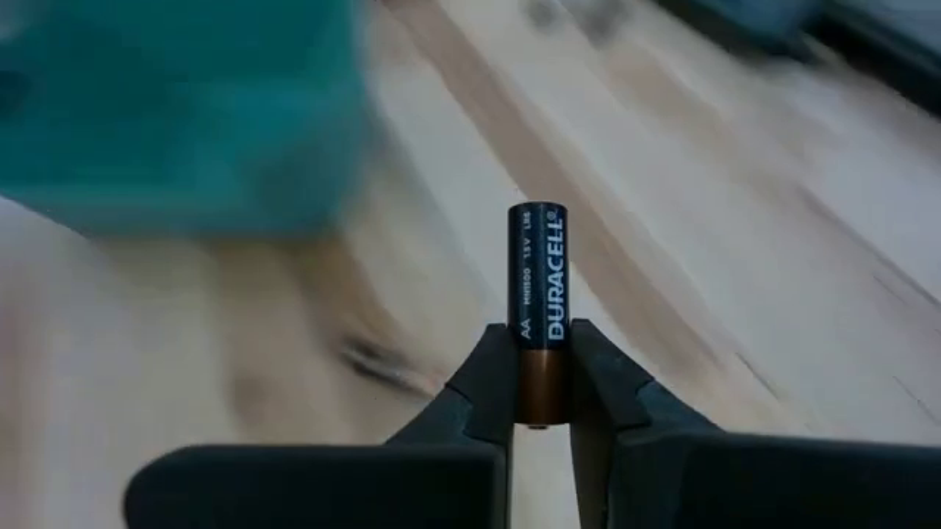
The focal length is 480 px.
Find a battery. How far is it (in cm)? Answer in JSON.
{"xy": [537, 281], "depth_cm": 9.9}
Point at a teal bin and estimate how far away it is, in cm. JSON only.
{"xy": [184, 102], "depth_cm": 32.1}
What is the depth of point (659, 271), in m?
0.231
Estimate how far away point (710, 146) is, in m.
0.269
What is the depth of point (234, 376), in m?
0.225
